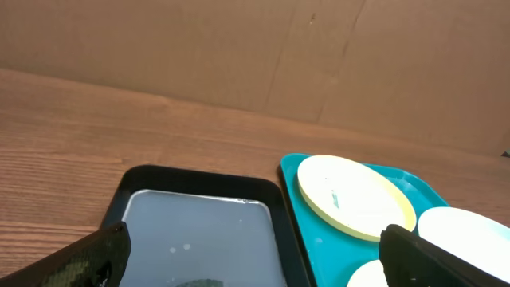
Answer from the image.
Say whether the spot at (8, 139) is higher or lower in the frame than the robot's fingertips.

Higher

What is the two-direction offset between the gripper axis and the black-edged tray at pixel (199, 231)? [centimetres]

Left 6.1 centimetres and down 14.0 centimetres

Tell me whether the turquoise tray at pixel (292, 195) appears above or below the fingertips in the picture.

Above

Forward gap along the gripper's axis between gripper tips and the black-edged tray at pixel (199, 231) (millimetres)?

143 millimetres

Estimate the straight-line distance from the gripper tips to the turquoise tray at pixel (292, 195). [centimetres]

28.1 centimetres

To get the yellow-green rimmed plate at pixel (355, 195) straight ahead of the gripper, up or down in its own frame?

Down

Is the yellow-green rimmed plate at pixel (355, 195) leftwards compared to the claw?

No

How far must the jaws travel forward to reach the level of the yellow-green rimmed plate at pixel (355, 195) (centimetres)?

27.2 centimetres

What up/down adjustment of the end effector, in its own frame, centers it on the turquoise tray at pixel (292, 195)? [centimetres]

Down 15.6 centimetres

